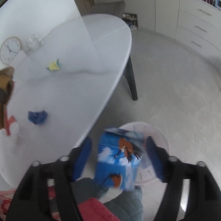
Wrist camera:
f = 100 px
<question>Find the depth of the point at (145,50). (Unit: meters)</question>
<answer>1.257</answer>
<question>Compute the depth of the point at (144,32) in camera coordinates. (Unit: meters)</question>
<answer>1.480</answer>
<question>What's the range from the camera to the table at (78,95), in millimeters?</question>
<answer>232</answer>
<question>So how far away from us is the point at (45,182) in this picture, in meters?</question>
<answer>0.056</answer>
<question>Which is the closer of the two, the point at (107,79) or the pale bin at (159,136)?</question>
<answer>point at (107,79)</answer>
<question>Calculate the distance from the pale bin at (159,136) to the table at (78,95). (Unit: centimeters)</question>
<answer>33.3</answer>
